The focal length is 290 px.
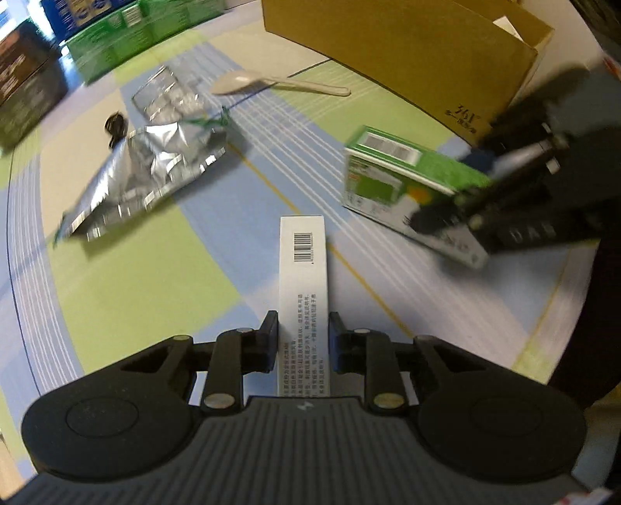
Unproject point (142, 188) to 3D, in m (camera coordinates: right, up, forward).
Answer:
(-0.130, 0.048, 0.203)

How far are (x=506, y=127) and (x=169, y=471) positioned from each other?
214 mm

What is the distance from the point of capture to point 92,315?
0.18 metres

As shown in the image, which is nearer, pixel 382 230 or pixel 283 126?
pixel 382 230

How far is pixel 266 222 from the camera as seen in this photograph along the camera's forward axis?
0.702ft

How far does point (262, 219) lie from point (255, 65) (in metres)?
0.21

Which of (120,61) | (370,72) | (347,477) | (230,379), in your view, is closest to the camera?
(347,477)

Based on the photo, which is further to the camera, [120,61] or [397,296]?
[120,61]

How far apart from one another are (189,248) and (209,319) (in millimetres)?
57

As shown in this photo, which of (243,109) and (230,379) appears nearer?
(230,379)

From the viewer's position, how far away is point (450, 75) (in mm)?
204

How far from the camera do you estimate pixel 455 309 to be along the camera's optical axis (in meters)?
0.18

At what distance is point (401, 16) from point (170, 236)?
0.28 meters

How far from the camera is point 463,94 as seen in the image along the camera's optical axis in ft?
0.69

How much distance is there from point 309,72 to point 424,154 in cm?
20.4

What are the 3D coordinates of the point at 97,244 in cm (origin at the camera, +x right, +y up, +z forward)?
(-18.2, 0.3, 20.7)

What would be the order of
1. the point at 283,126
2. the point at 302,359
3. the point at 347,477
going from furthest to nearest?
the point at 283,126 → the point at 302,359 → the point at 347,477

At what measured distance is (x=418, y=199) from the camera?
0.545ft

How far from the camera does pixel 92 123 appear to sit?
0.27 meters

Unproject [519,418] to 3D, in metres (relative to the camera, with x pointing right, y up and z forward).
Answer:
(0.048, -0.039, 0.043)

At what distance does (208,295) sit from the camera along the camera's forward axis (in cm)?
19.2

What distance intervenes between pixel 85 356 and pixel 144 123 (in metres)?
0.24

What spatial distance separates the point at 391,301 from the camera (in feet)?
0.62
